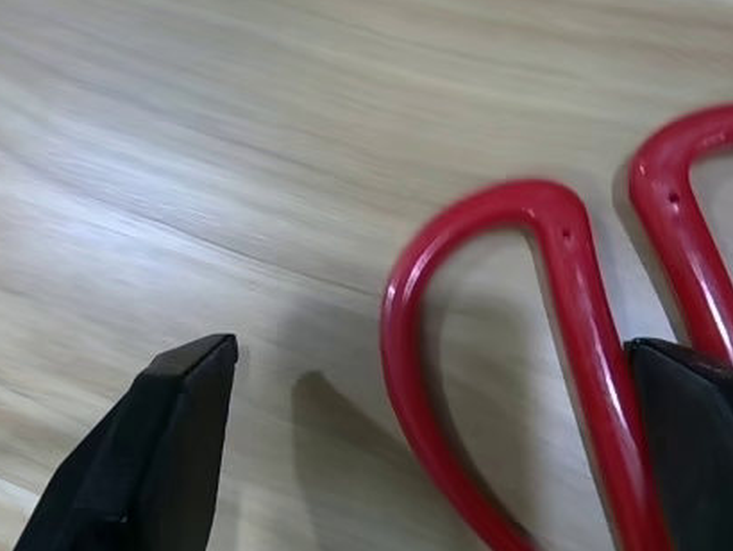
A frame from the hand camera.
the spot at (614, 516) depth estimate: 12.2 cm
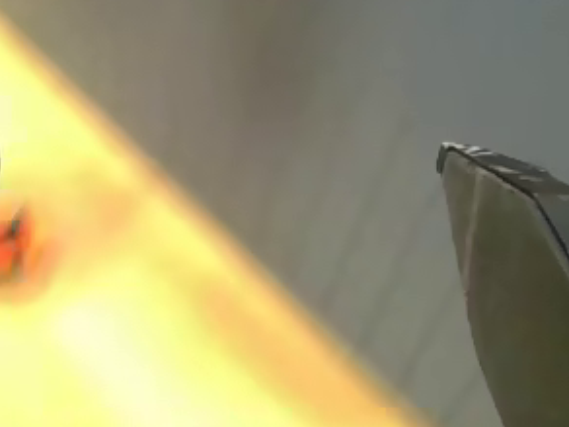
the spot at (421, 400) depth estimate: 35.5 cm
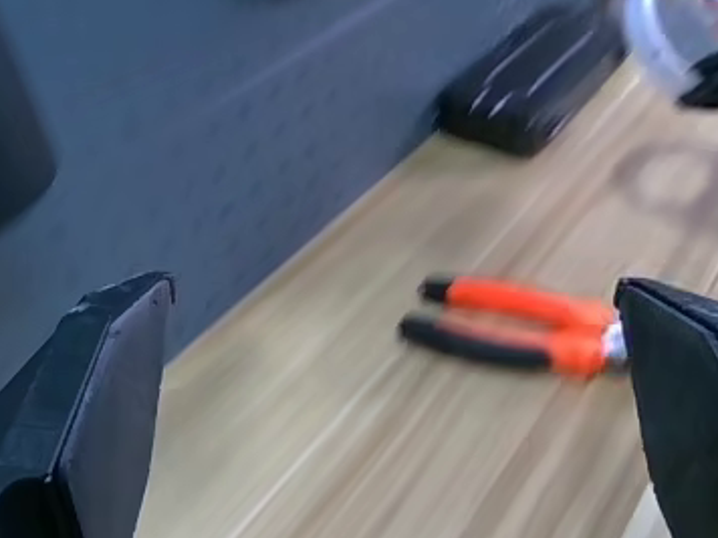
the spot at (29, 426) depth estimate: 8.7 cm
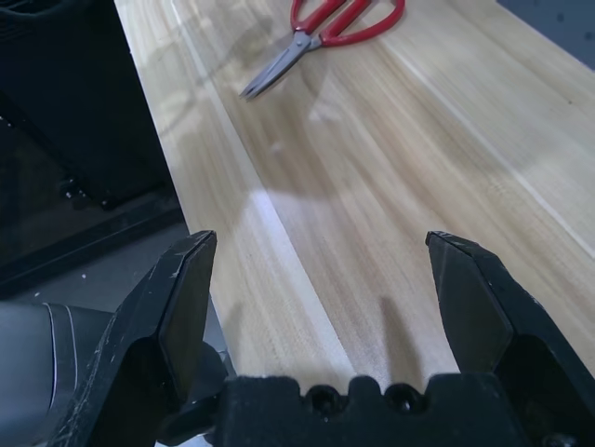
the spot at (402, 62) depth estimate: 27.0 cm
